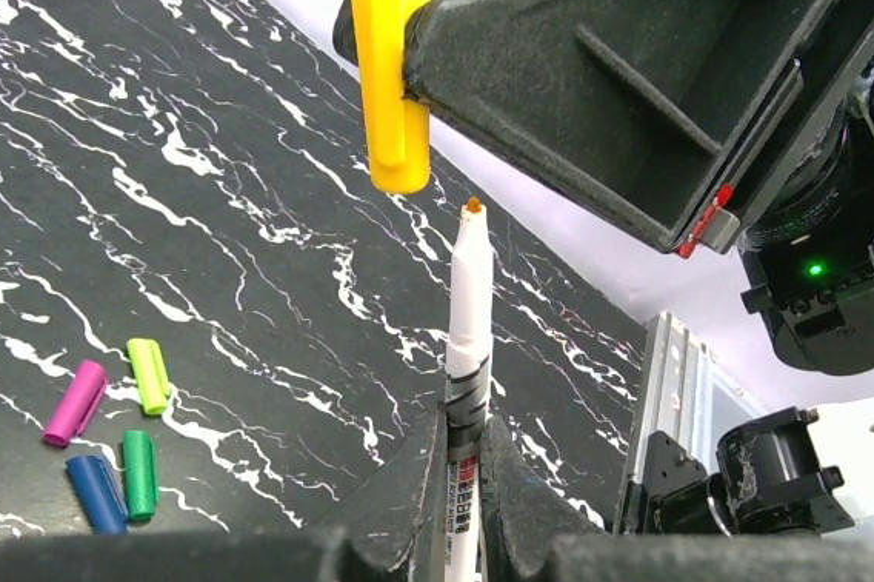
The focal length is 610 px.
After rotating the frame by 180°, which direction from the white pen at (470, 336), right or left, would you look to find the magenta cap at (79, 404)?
right

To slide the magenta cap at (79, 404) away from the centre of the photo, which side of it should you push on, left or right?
right

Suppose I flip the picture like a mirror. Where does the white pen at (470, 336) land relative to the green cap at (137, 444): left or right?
left

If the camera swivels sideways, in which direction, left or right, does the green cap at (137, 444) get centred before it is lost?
left

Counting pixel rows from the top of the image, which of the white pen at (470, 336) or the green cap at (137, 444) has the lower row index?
the white pen

